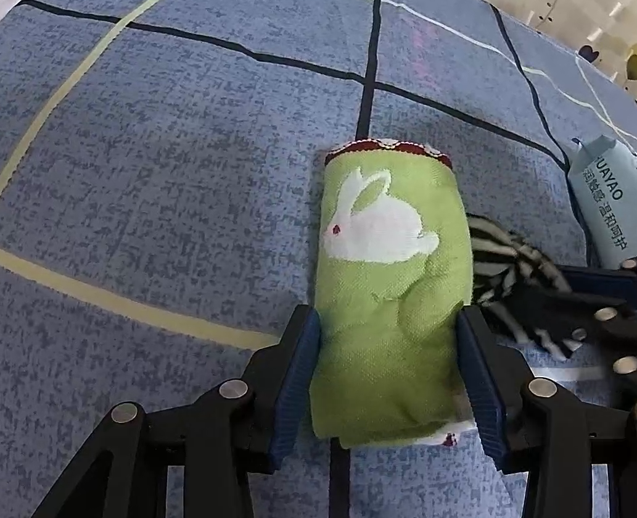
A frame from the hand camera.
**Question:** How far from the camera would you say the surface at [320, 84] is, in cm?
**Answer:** ~19.7 cm

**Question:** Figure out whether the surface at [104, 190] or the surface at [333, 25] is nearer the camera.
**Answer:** The surface at [104, 190]

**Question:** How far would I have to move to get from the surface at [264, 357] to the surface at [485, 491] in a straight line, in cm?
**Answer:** ~10.5 cm

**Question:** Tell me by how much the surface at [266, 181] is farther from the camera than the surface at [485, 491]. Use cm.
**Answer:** ~4.0 cm

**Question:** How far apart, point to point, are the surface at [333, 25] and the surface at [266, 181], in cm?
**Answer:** ~15.3 cm

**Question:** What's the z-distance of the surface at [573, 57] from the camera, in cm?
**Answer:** ~41.2 cm

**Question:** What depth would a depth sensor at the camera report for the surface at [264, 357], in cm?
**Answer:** ~9.6 cm

